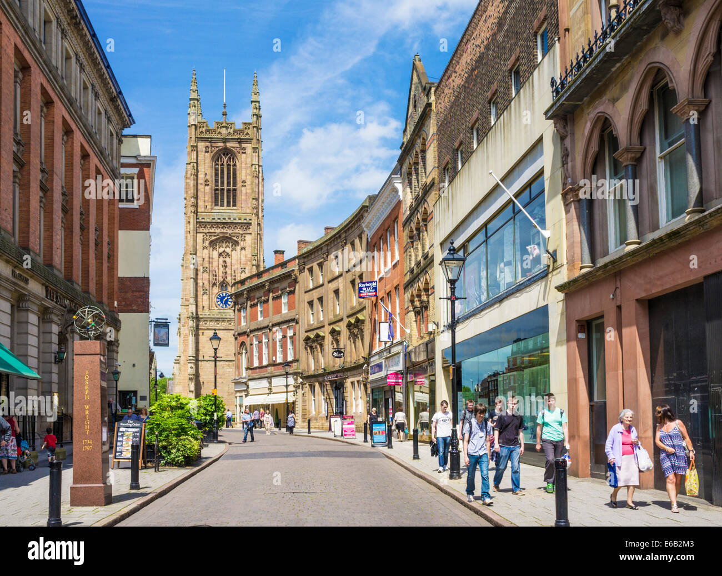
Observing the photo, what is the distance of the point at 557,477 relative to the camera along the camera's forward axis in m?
10.0

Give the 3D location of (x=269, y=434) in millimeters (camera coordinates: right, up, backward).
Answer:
(-6078, -9658, -54156)

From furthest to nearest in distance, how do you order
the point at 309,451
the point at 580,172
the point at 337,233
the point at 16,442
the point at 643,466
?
1. the point at 337,233
2. the point at 309,451
3. the point at 16,442
4. the point at 580,172
5. the point at 643,466

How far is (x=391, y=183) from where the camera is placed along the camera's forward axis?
4294 centimetres

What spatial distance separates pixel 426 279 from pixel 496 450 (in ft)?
67.8

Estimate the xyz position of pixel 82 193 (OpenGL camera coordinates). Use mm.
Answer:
(-13401, 4543, -39406)

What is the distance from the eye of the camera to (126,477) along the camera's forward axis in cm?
1945

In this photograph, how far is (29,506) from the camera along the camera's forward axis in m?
13.7

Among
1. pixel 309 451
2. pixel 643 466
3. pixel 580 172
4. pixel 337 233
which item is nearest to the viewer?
pixel 643 466

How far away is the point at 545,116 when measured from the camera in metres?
19.0

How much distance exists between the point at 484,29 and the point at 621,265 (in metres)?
13.5

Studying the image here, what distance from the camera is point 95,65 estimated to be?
40.8 metres

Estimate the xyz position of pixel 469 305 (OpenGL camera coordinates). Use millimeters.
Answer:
(3822, -626, -28828)

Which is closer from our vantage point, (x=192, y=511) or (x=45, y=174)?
(x=192, y=511)

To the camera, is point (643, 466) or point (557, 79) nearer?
point (643, 466)

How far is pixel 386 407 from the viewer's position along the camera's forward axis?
46375 millimetres

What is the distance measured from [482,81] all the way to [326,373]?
36.1m

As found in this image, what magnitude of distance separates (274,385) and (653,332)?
57034 mm

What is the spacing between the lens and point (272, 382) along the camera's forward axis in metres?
70.4

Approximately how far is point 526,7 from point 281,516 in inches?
609

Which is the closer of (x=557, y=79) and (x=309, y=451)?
(x=557, y=79)

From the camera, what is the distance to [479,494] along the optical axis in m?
14.9
